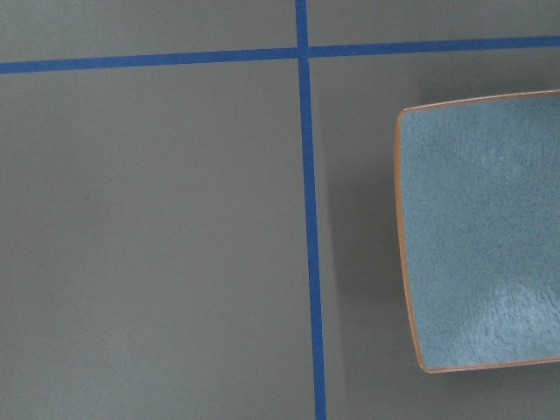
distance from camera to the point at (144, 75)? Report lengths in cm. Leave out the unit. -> 37.8
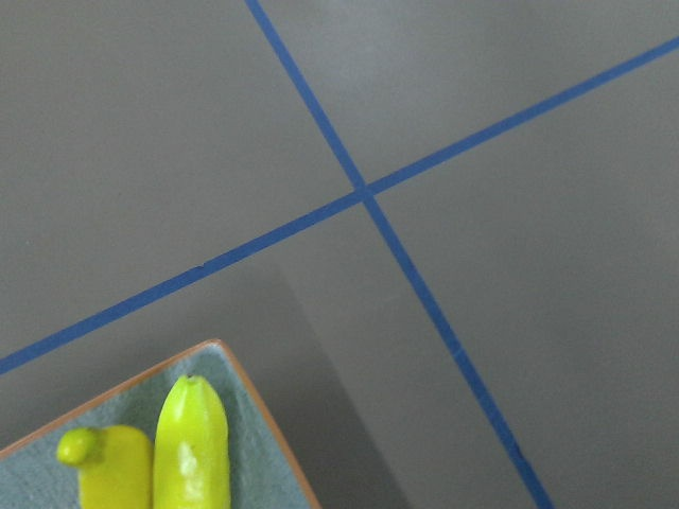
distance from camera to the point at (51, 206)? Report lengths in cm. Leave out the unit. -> 36.4
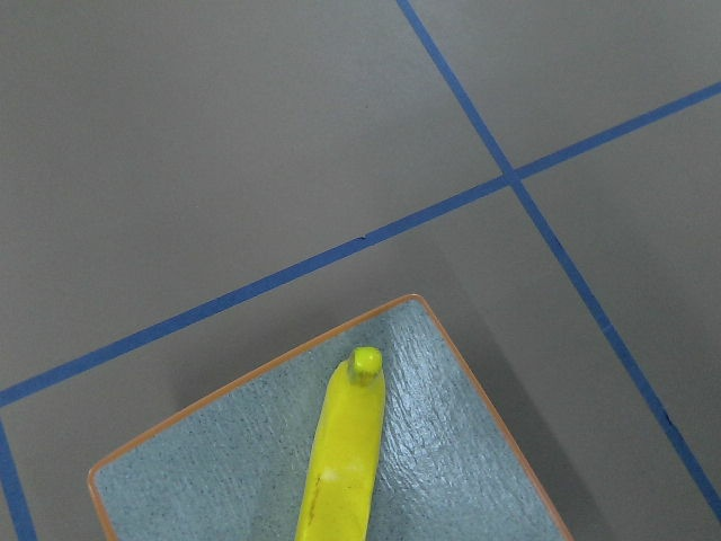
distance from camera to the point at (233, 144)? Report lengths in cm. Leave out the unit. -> 40.7
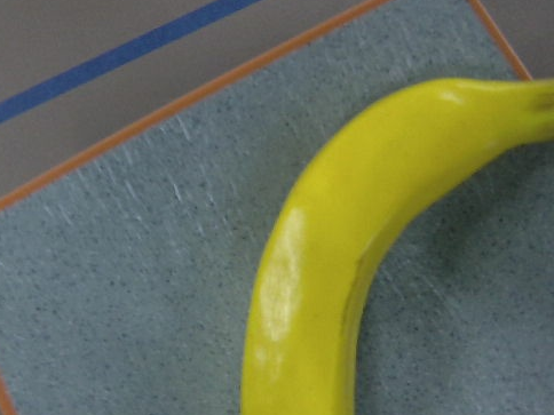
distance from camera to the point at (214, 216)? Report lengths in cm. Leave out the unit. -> 18.9
